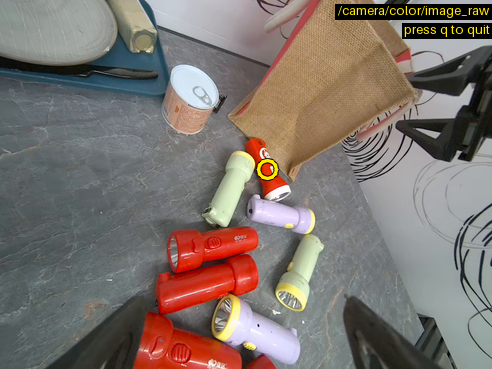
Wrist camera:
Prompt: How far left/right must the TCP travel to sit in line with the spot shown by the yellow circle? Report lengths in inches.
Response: 1.6 inches right.

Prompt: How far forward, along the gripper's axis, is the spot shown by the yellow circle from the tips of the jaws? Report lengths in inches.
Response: Approximately 10.9 inches.

